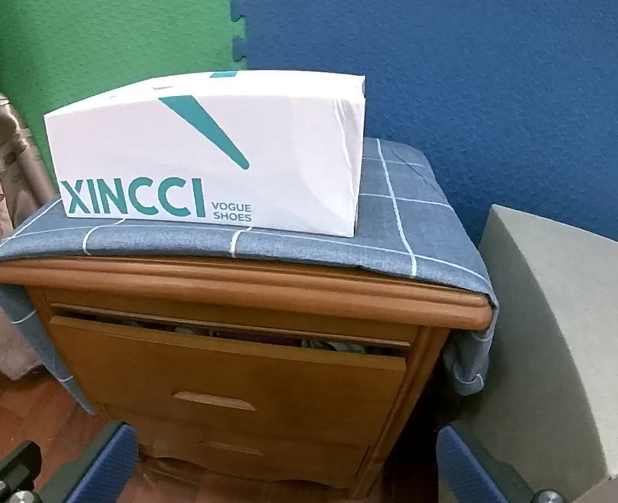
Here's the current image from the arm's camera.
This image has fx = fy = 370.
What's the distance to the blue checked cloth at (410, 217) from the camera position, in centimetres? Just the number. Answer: 33.3
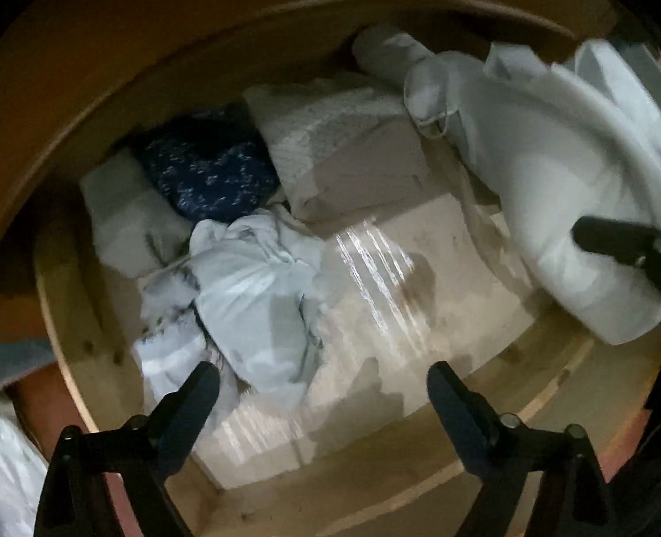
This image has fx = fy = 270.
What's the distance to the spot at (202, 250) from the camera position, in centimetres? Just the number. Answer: 13.9
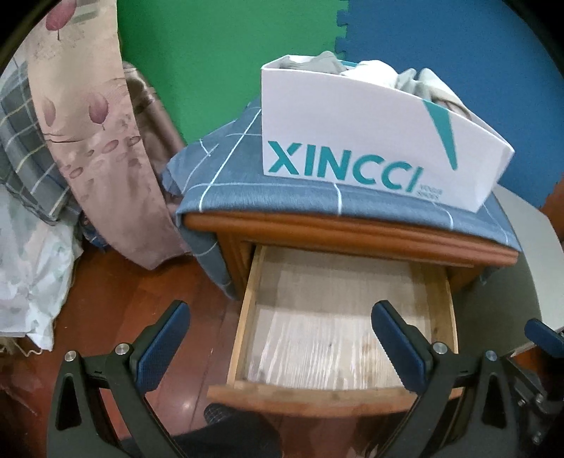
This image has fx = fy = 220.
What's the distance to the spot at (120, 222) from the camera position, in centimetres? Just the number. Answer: 50.0
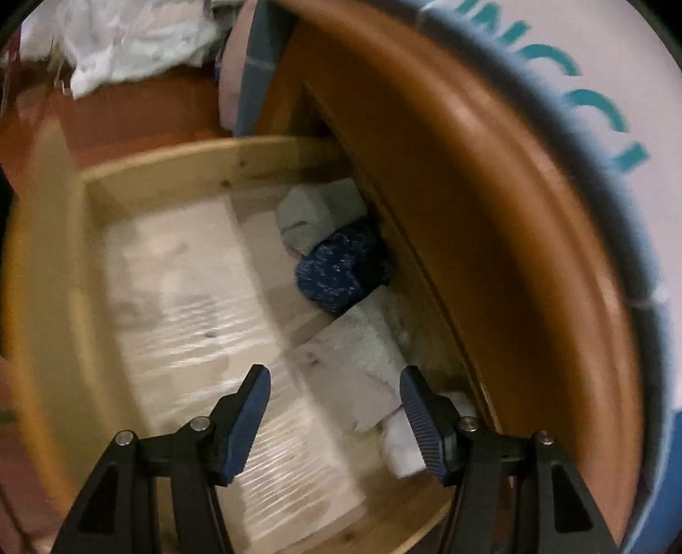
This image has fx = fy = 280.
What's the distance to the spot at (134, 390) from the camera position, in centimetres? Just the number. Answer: 15.1
